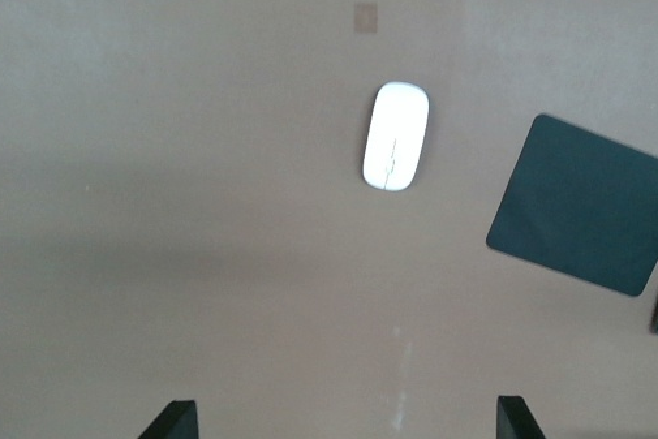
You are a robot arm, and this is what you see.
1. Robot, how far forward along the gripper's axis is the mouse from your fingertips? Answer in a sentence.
To be level with the mouse, the gripper must still advance 0.371 m.
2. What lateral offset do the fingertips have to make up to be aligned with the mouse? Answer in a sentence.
The TCP must translate sideways to align with the mouse, by 0.030 m right.
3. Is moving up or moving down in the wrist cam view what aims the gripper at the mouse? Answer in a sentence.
From the wrist cam's viewpoint, getting the tool on the mouse means going up.
